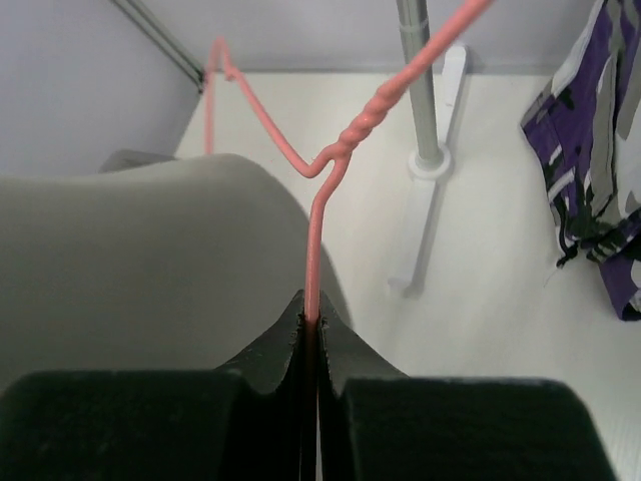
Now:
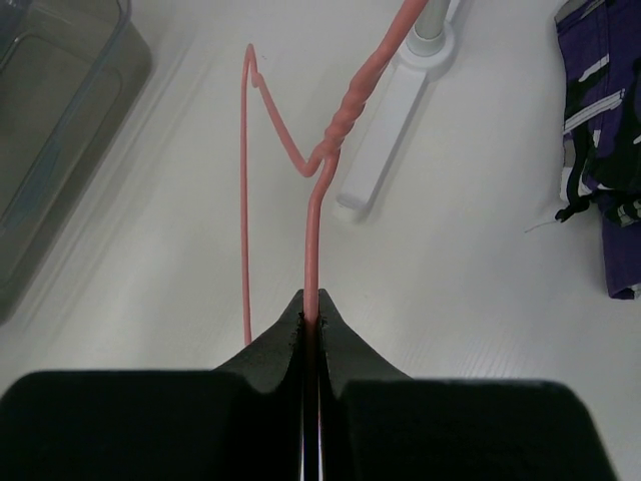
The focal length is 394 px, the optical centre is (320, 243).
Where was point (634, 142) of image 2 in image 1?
[586, 204]
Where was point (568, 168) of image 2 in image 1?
[558, 227]
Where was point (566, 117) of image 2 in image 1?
[547, 190]
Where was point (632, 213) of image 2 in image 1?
[600, 252]
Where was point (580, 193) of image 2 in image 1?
[567, 245]
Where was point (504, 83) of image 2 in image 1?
[496, 175]
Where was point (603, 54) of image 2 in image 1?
[557, 144]
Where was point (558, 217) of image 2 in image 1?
[558, 266]
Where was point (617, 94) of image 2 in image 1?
[571, 171]
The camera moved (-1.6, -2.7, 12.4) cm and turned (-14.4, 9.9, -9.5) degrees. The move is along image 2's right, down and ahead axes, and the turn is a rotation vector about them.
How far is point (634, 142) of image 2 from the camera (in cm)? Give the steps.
In image 1: (586, 204)
Lens distortion: small
Corrected for the turn = (586, 204) rotated by (14.4, -9.9, 9.5) degrees = (515, 146)
Shift in x = 515 − 634 = -119 px
Pixels from centre = 515 − 320 = 195 px
Depth = (focal length × move right − pixels from centre × move ahead) ÷ shift = (394 × (-1.6) − 195 × 12.4) ÷ (-119) = (-630.4 − 2418) ÷ (-119) = -3048.4 ÷ (-119) = 25.6 cm
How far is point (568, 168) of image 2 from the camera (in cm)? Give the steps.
In image 1: (558, 227)
Lens distortion: small
Corrected for the turn = (558, 227) rotated by (14.4, -9.9, 9.5) degrees = (486, 163)
Shift in x = 486 − 568 = -82 px
Pixels from centre = 486 − 320 = 166 px
Depth = (focal length × move right − pixels from centre × move ahead) ÷ shift = (394 × (-1.6) − 166 × 12.4) ÷ (-82) = (-630.4 − 2058.4) ÷ (-82) = -2688.8 ÷ (-82) = 32.8 cm
